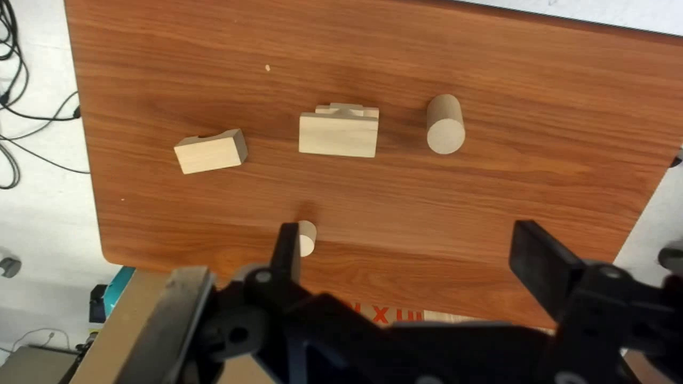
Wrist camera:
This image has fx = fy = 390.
The rectangular block located at <214, 152> sits 0.384 m from the camera.
Measured along its longest side, the rectangular block located at <214, 152> is about 0.067 m.
The physical width of the rectangular block located at <214, 152> comes out to 0.032 m.
